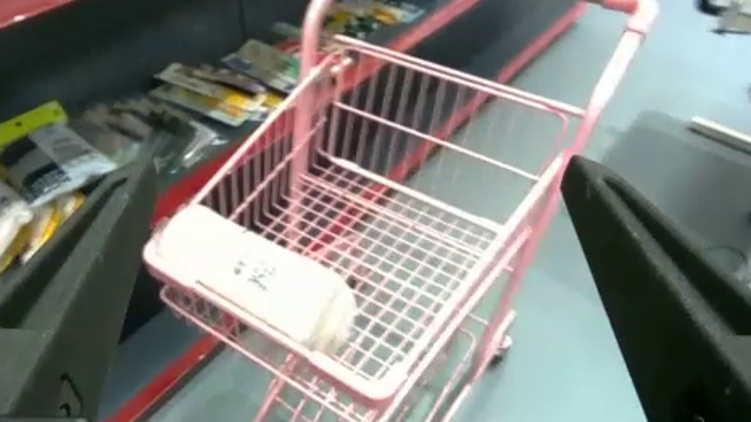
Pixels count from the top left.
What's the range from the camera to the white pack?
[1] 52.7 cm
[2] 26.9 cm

1

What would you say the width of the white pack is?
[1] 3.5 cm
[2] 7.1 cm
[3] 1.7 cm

2

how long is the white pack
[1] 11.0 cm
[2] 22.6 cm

2

